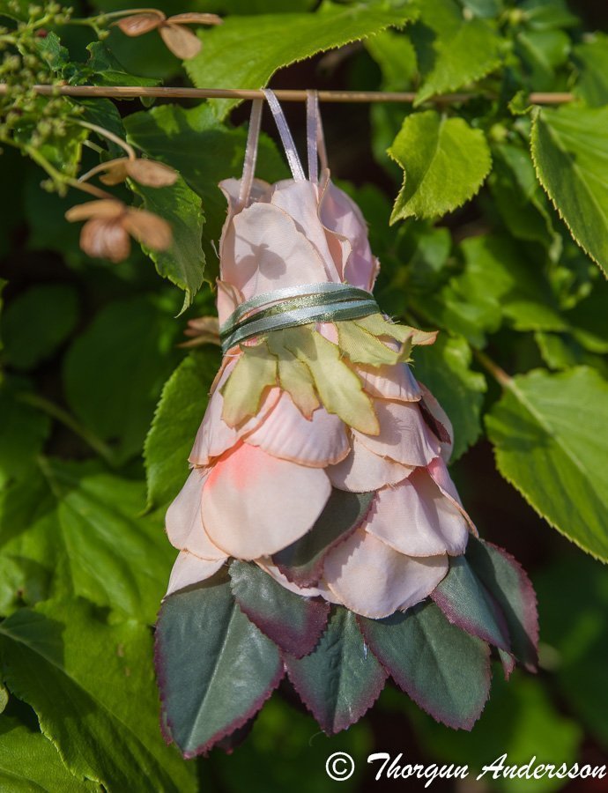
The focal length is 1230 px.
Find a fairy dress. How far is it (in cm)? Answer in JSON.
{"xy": [321, 487], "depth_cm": 38.8}
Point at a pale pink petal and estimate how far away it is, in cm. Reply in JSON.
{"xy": [261, 502], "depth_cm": 38.8}
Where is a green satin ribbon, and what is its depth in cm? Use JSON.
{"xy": [295, 309], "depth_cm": 41.5}
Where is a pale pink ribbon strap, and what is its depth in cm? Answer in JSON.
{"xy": [250, 152], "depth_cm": 45.2}
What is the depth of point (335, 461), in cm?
39.2
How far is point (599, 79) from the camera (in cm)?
58.6
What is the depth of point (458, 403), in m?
0.531
